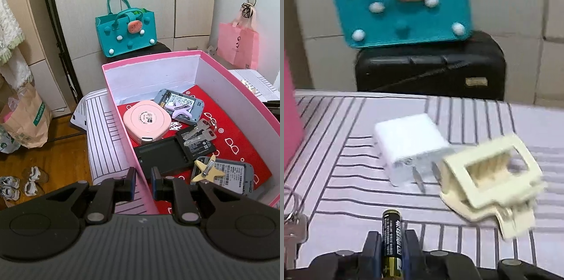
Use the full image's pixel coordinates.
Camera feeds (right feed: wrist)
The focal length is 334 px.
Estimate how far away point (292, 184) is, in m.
0.219
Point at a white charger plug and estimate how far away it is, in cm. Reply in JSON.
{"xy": [410, 153], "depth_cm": 20.1}
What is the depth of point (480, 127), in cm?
25.5
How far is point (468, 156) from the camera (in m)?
0.181
